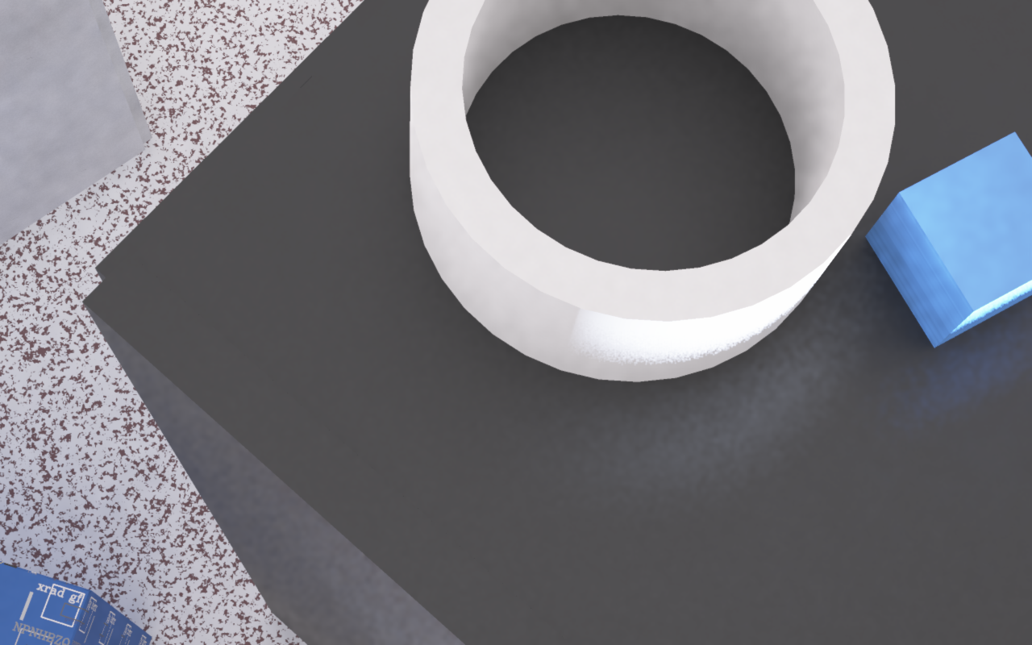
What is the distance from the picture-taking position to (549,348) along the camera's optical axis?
380 mm

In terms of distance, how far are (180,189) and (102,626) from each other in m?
0.45

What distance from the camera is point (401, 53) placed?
0.41 meters

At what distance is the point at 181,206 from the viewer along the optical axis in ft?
1.30

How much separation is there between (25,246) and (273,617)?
0.801ft

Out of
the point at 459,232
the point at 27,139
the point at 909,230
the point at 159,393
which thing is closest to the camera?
the point at 459,232

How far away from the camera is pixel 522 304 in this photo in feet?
1.18

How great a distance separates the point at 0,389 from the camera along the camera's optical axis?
3.170 ft

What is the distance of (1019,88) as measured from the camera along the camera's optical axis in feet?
1.37

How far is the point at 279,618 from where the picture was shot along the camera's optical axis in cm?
93.6

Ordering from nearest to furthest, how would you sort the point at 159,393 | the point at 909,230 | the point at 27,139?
the point at 909,230
the point at 159,393
the point at 27,139

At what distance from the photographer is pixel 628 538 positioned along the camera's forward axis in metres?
0.38

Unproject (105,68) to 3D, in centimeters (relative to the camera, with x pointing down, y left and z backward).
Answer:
(-12.4, 20.1, -89.4)

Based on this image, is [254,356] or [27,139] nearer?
[254,356]

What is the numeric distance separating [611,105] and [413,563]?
0.11 meters

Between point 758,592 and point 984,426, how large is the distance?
0.06m

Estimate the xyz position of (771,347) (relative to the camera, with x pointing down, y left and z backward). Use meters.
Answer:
(0.006, -0.056, -0.396)

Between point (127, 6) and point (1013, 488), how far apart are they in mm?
748

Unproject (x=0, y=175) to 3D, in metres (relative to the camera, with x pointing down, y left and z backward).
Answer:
(-0.074, 0.259, -0.917)

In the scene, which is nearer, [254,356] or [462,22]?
[462,22]

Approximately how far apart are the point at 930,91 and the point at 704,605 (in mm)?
129

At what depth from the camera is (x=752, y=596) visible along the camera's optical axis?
382 mm
